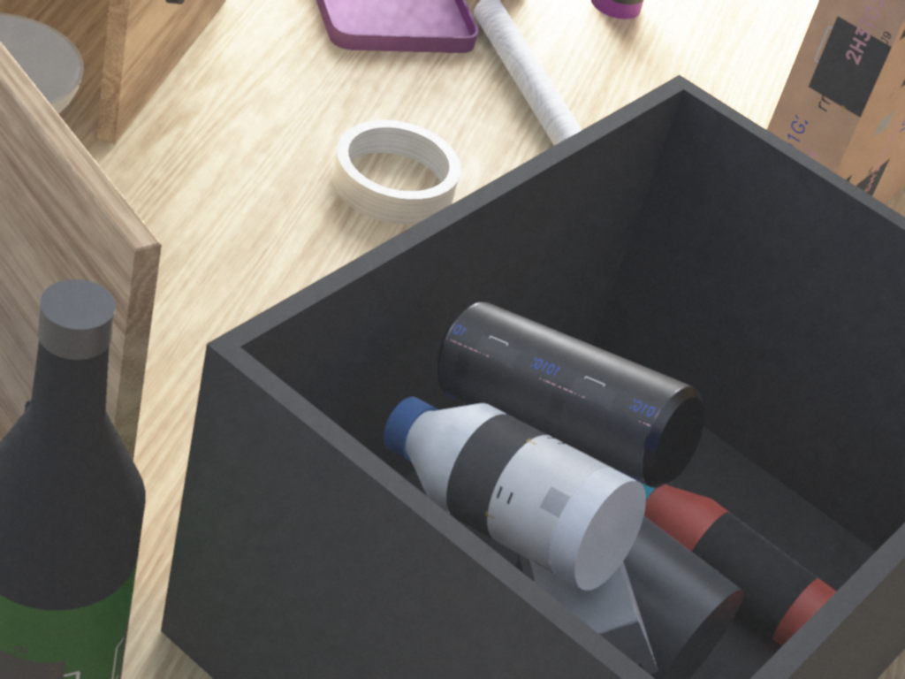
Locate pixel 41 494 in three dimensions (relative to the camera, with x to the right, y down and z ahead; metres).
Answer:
(-0.176, 0.066, 0.764)

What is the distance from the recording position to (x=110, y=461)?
2.539ft

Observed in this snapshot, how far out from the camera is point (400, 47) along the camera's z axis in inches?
57.16

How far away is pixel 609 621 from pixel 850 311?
32.0 cm

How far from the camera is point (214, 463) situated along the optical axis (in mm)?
880

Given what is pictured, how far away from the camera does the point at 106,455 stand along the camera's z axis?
0.771 metres

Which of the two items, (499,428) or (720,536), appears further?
(720,536)

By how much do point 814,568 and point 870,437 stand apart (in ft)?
0.294

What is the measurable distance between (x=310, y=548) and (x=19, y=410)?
233 millimetres

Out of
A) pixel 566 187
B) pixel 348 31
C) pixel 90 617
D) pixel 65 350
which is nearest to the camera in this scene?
pixel 65 350

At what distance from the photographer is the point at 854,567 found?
1.130 metres

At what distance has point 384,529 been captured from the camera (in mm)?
811

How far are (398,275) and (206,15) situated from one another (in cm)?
54.8

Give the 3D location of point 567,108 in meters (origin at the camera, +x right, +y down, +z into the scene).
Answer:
(0.090, -0.181, 1.404)

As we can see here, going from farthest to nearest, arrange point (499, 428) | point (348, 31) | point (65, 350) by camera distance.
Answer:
1. point (348, 31)
2. point (499, 428)
3. point (65, 350)

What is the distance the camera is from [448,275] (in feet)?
3.219

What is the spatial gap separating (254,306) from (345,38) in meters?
0.327

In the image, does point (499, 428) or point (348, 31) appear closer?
point (499, 428)

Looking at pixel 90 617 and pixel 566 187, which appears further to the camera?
pixel 566 187

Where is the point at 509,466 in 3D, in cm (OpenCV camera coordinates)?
(2.7, 6.1, 85.4)

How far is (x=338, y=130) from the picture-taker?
135.9cm

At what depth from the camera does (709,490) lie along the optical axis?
1154mm

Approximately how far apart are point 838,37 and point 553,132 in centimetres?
25.5
